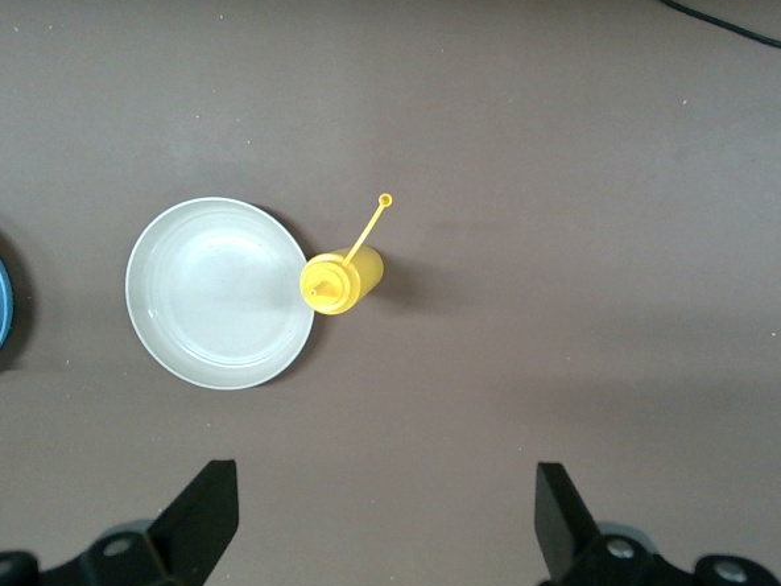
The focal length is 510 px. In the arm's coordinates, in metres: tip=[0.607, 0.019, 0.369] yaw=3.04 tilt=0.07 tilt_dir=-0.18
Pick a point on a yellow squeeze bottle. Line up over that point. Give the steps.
Yellow squeeze bottle: at (335, 280)
Where the gripper would land: (435, 306)
Error right in the image: about -0.068 m
Error up in the image: about 0.042 m
Image right, in the arm's axes = (cos(yaw), sin(yaw)) = (cos(3.04), sin(3.04)) = (-0.995, 0.101)
Image up, in the arm's axes = (-sin(yaw), cos(yaw)) = (-0.101, -0.995)
Move = error right * image right + error up * image up = -0.068 * (-0.995, 0.101) + 0.042 * (-0.101, -0.995) = (0.063, -0.049) m
Goal = tip + move = (0.607, 0.019) + (0.063, -0.049) = (0.670, -0.030) m
Length of the move = sqrt(0.063^2 + (-0.049)^2) = 0.080 m
Lined up already (within 0.02 m)? 0.080 >= 0.02, so no
